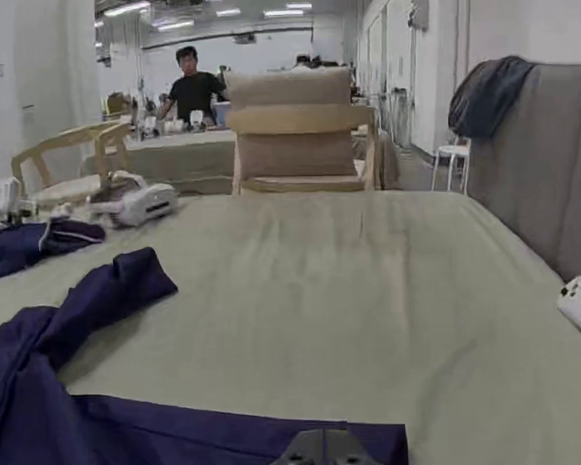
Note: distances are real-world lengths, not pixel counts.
Please determine how far apart pixel x=209, y=393 and pixel x=409, y=261 are. 403 mm.
Which is at a greater distance from the camera, pixel x=209, y=393 or pixel x=514, y=42? Pixel x=514, y=42.
camera to pixel x=409, y=261 distance pls 595 mm.
What's the length of the vector from pixel x=379, y=406 to pixel x=480, y=274? 336 mm.
